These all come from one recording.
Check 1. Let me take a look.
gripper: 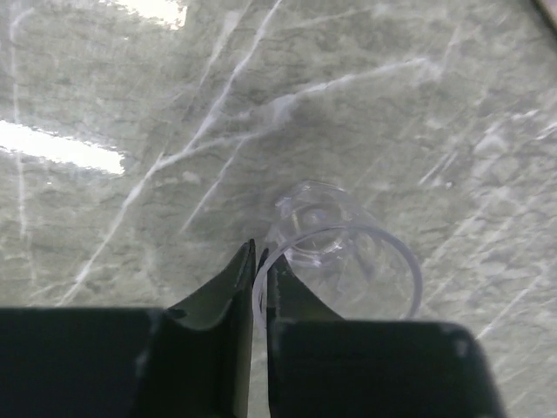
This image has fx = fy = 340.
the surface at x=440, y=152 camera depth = 0.203 metres
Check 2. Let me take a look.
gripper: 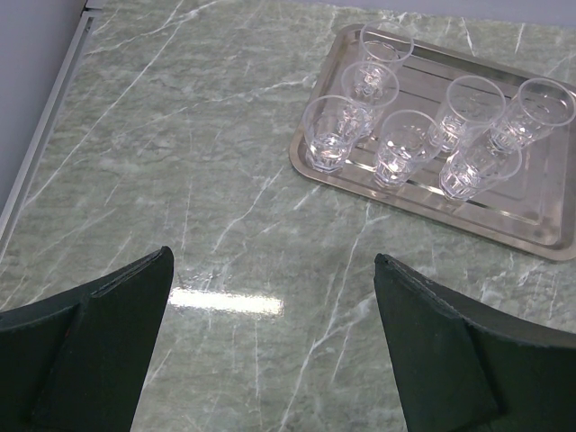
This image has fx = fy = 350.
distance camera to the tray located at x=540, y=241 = 0.397 metres
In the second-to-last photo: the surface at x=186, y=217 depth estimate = 0.177 metres
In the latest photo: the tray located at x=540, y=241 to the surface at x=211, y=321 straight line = 0.376 metres
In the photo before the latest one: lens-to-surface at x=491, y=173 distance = 0.219 metres
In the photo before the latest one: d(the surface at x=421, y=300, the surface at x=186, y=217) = 0.179 metres
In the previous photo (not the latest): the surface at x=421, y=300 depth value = 0.248 metres
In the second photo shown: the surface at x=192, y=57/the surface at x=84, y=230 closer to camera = The surface at x=84, y=230
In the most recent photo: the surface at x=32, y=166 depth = 0.429 metres
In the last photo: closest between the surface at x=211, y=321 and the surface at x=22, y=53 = The surface at x=211, y=321
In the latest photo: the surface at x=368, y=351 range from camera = 0.352 metres
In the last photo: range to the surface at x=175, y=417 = 0.328 metres
